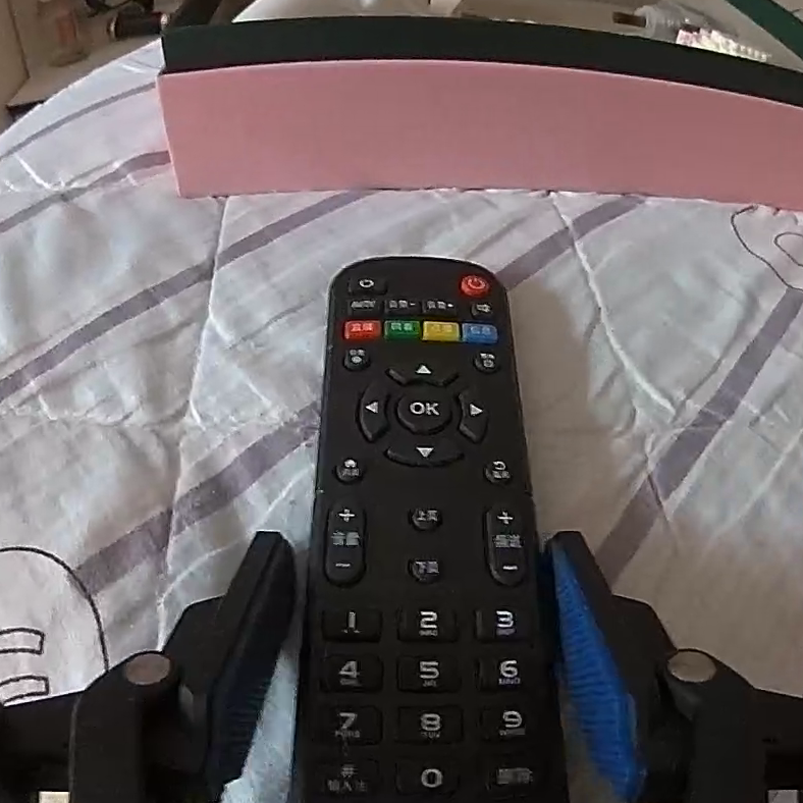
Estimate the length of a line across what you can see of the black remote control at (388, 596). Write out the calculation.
Physical size ≈ 4.1 cm
Opposite edges: (307, 603), (540, 585)
Size in pixels = √((540 − 307)² + (603 − 585)²) = 234 px
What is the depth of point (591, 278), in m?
0.175
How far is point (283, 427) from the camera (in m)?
0.136
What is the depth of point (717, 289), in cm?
17.6
